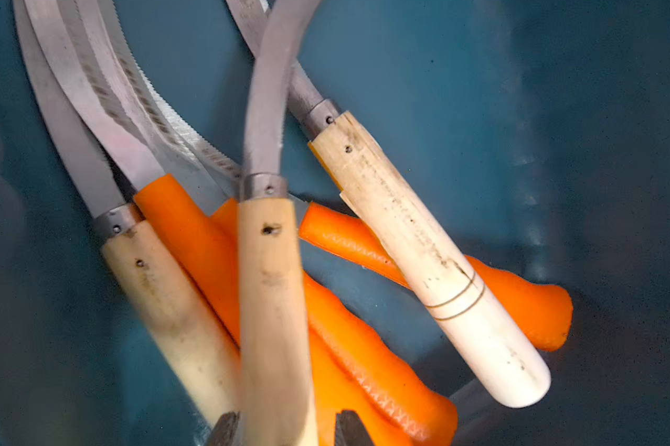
### To tow the orange-handled sickle at (202, 245) closer to the centre of the photo, which side of it should the rope be tied to, left or right?
right

### To drop the orange-handled sickle at (202, 245) out of the shot soonest, which way should the camera pan, right or left?
right

